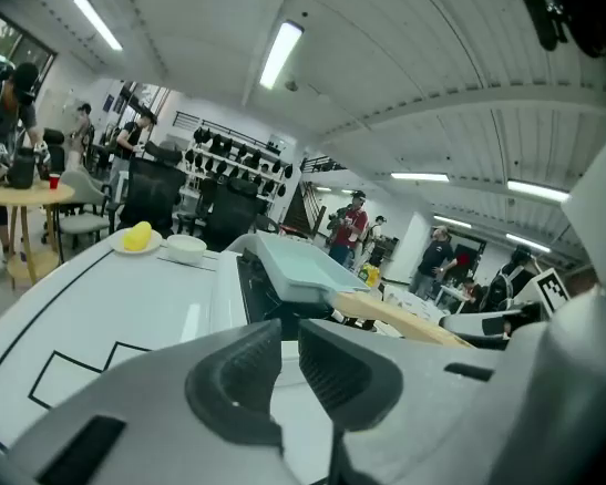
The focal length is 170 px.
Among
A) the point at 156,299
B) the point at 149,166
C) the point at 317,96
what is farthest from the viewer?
the point at 317,96

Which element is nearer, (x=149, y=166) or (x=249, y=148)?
(x=149, y=166)

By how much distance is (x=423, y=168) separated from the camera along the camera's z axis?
2915mm

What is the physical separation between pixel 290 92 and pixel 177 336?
10.654 feet

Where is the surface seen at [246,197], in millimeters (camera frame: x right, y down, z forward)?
(-558, -450, 1574)

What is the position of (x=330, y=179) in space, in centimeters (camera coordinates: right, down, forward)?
(85.6, -189.1, 489.5)

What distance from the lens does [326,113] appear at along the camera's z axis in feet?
8.252

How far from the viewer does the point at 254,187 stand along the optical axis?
5.193ft

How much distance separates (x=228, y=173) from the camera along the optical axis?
255.8 centimetres

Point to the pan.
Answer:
[300, 268]

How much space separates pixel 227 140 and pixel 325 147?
7.295 ft

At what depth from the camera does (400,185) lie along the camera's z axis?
3.865 metres

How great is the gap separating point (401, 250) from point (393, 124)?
3380mm

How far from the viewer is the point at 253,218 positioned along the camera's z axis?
1.626 meters

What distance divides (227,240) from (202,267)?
4.184 ft

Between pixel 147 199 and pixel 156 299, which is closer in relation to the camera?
pixel 156 299

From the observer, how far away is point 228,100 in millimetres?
2550

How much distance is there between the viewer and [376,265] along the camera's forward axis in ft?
1.607
